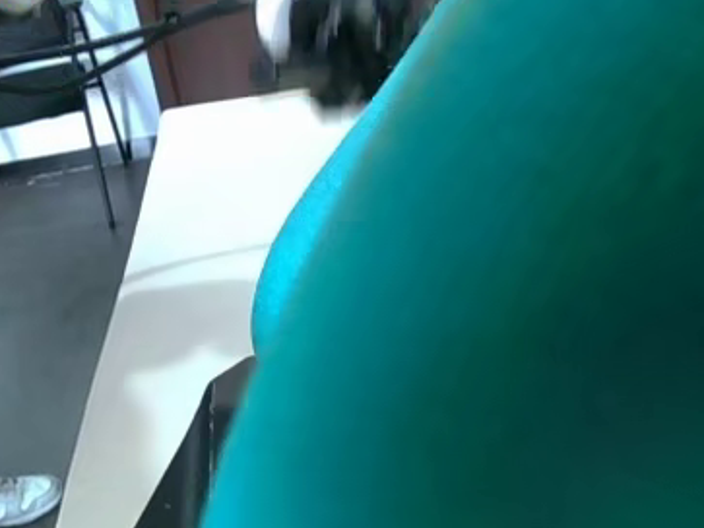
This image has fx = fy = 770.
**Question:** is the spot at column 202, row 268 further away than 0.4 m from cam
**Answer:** yes

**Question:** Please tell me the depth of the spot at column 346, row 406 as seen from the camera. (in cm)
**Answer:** 4.8

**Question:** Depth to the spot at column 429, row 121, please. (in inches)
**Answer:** 2.1

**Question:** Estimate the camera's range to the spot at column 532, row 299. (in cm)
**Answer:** 4.8

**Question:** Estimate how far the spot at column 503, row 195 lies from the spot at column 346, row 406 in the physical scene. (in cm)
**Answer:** 1.6

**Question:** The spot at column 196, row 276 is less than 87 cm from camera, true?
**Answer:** yes

